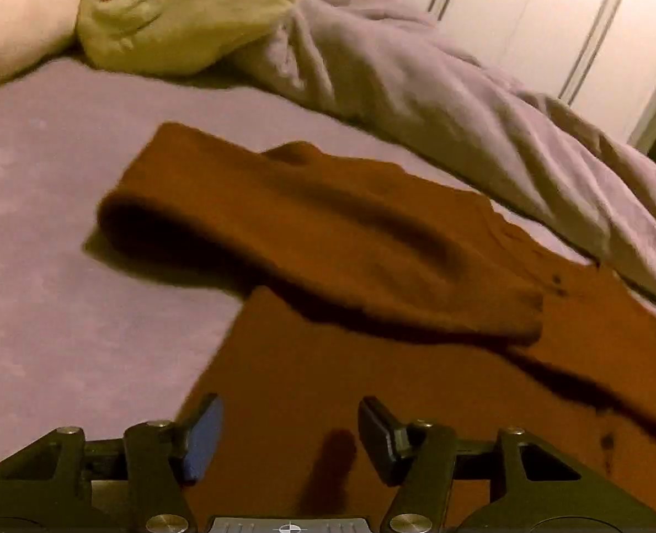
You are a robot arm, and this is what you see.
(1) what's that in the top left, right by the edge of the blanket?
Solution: it's a soft, yellow-green fabric item, partly cut off by the top of the picture.
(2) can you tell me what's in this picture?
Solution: a brownish-orange long-sleeved garment lies on a pale purple bed with a rumpled blanket behind it, seen past the two black jaws of a gripper.
(3) Straight-line distance, the spot at x=187, y=1 to the lilac bed at x=11, y=283?
Solution: 37.7 centimeters
(4) What is the depth value of the point at x=6, y=352?
Solution: 13.7 centimeters
(5) Would you say the point at x=485, y=111 or the lilac bed at x=11, y=283 is farther from the camera?
Solution: The point at x=485, y=111
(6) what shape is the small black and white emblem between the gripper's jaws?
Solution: round, like a circle
(7) The spot at x=187, y=1: more than 70 centimeters from the lens or not?
Solution: No
